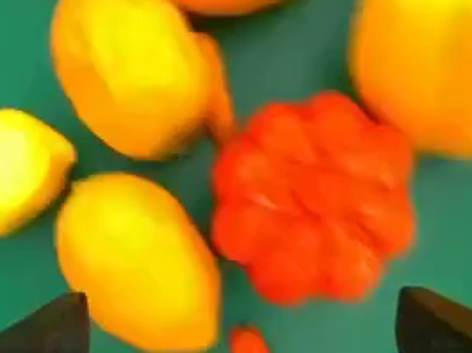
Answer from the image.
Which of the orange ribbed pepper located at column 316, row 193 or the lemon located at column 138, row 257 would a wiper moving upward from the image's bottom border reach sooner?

the lemon

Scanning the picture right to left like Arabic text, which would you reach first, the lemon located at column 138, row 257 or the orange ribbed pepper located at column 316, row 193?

the orange ribbed pepper

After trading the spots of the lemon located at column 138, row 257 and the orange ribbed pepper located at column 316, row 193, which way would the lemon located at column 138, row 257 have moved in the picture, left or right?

right

